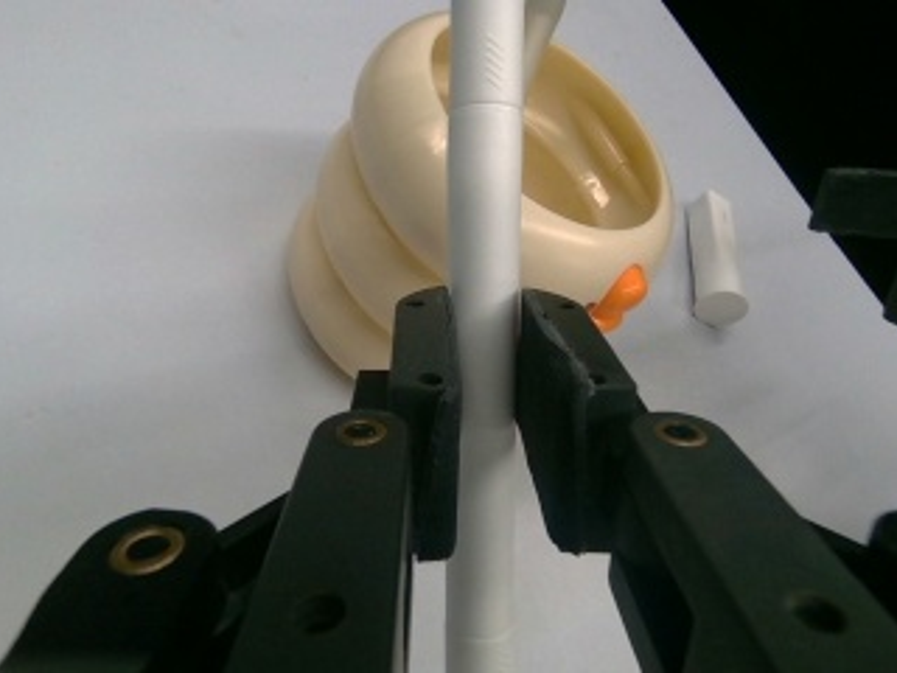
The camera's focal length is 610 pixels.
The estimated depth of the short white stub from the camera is 33cm.
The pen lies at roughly 9cm from the camera.
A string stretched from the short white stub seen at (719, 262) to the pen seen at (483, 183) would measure 28cm.
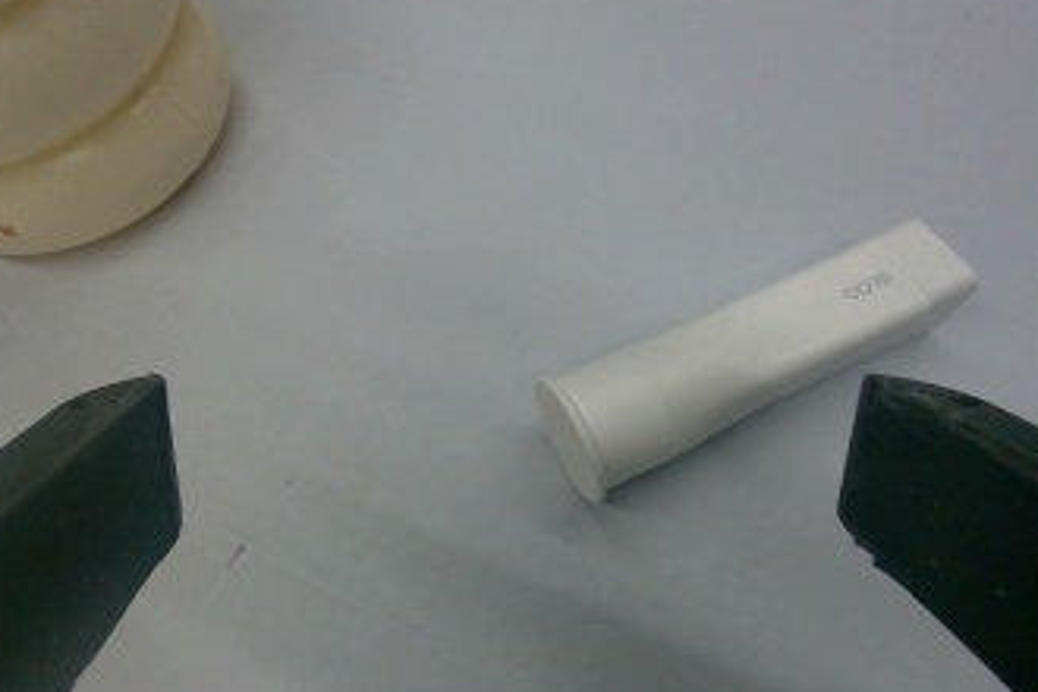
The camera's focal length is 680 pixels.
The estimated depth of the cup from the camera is 15cm.
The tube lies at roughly 13cm from the camera.
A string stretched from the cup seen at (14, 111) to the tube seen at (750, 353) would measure 16cm.
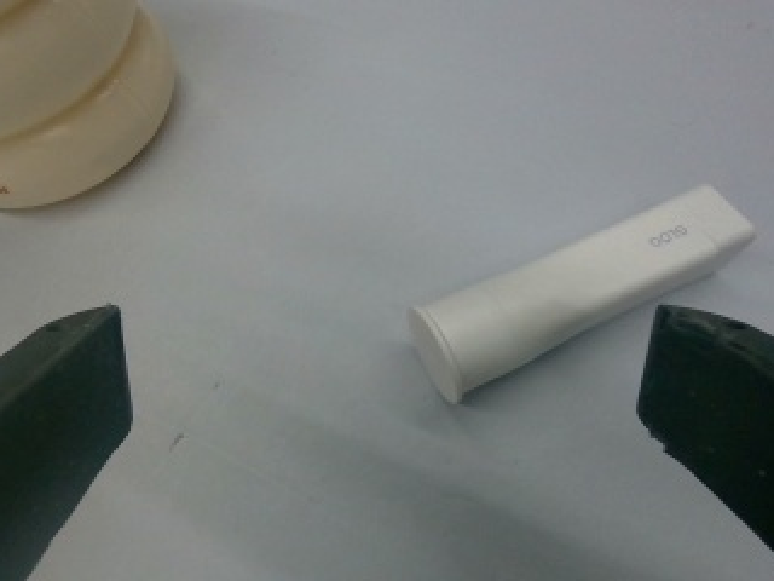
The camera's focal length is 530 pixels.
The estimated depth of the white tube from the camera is 12cm.
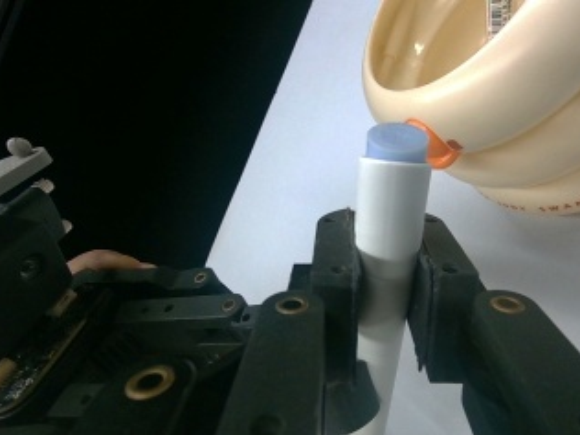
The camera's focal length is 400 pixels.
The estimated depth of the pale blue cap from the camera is 8cm.
